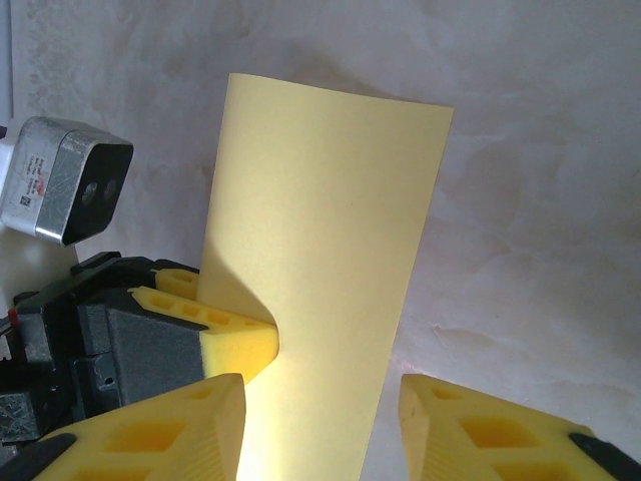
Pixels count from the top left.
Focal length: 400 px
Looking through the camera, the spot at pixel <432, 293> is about 5.5 inches away.
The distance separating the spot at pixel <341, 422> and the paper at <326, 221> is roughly 3.5 inches.
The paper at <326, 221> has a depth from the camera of 6.5 inches.
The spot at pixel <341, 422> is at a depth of 6.8 inches.
